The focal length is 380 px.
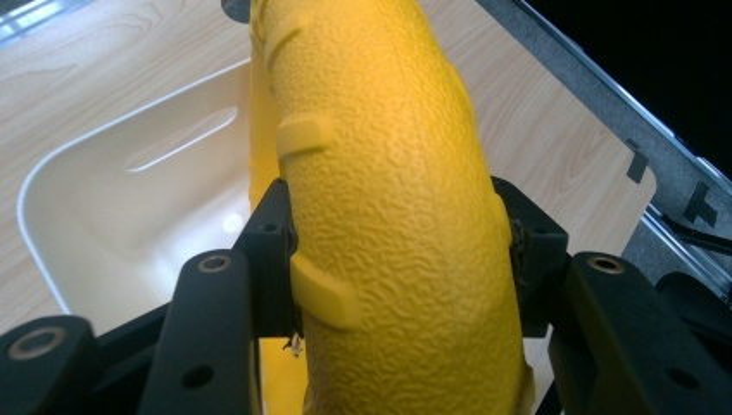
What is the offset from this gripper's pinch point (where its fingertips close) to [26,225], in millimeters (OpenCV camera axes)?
(-166, 13, 69)

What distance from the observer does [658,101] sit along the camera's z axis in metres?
1.274

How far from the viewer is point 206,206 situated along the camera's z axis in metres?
0.338

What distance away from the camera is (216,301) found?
65 mm

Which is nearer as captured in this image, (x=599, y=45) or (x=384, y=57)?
(x=384, y=57)

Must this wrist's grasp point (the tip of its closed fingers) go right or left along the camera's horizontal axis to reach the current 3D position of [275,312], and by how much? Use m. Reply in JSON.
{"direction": "left", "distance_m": 0.024}

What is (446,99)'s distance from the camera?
78 millimetres

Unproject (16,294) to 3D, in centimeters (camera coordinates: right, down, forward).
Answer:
(-27.3, 6.8, 29.1)

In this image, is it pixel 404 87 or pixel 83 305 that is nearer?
pixel 404 87

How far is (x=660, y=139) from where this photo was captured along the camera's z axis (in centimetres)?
137.1

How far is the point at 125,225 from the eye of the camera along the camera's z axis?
27.5cm

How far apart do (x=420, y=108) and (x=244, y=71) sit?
194 millimetres

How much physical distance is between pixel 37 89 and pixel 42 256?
0.819 ft

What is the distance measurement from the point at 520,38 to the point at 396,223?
1530 millimetres

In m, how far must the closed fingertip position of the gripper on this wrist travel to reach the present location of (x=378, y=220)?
0.041

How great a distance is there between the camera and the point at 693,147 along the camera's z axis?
1.314 m

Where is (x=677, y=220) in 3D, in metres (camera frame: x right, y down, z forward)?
(1.106, 0.045, 1.320)

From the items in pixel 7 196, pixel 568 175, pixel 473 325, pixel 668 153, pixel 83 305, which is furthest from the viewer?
pixel 668 153

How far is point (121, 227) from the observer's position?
0.272 m

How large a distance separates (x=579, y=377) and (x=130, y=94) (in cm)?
41.2

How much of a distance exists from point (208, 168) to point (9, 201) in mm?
166

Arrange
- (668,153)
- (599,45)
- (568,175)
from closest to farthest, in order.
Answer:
(568,175)
(599,45)
(668,153)

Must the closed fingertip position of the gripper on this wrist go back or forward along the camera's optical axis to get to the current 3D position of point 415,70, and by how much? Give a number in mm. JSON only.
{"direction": "back", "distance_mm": 29}

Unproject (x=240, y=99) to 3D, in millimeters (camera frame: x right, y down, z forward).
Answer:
(-86, -74, 256)

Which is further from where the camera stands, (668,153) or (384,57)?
(668,153)

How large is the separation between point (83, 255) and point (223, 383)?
230mm

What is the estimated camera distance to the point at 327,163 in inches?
2.93
